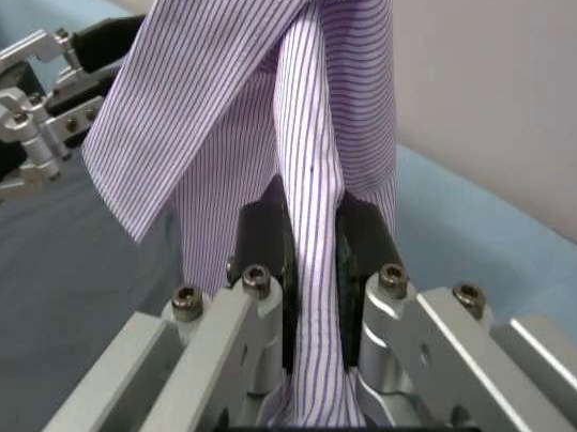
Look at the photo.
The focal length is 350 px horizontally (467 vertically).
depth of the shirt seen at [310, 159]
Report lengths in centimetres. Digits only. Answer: 11.8
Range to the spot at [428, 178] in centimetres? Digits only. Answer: 68.3
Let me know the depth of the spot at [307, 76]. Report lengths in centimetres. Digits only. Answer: 12.4
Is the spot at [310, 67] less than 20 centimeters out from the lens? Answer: Yes.
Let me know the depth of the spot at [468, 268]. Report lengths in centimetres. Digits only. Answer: 63.1
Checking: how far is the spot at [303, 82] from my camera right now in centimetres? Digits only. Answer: 12.4
